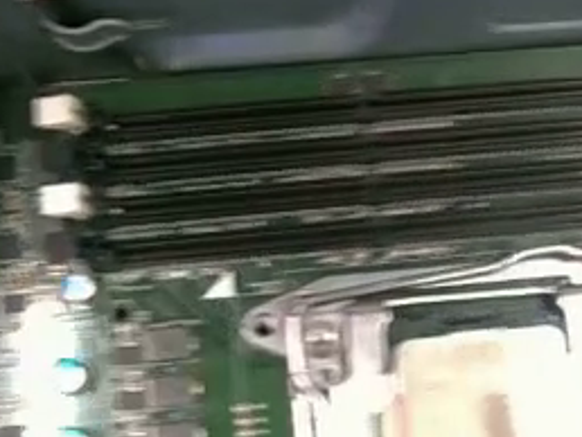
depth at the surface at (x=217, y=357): 0.204 meters
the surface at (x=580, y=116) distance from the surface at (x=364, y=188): 0.056 meters
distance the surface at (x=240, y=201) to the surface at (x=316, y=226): 0.019 meters
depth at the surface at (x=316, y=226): 0.210 meters
